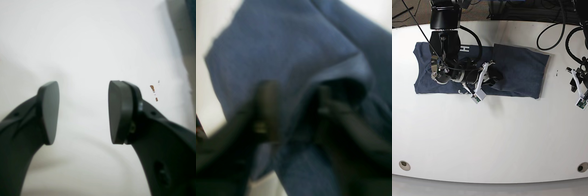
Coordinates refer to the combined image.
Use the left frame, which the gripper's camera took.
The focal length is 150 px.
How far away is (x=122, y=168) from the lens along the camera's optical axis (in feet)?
0.778

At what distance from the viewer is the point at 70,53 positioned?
23.5 cm

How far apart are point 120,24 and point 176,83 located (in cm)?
10.9

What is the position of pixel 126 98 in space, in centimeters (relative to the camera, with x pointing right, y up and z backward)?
(1.7, 0.0, -8.8)

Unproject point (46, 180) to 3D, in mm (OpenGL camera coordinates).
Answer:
(-104, -166, -290)

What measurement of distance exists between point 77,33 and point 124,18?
7.1 cm

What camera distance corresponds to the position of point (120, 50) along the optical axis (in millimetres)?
213

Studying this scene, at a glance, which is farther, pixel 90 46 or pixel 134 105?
pixel 90 46

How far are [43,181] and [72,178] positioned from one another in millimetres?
72

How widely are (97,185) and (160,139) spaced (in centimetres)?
22.7

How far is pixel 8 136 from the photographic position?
66 mm

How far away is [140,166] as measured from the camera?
8.98 inches

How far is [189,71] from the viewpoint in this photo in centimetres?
19.2

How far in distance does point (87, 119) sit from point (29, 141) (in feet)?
0.534

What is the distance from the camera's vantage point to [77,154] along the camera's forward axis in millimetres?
258

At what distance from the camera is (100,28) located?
216 mm

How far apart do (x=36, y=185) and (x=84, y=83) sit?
0.800 ft

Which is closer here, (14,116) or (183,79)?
(14,116)

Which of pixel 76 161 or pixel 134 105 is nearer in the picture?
pixel 134 105

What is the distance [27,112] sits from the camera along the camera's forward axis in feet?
0.269

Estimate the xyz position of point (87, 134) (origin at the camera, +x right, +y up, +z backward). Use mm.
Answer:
(-17, -61, -247)
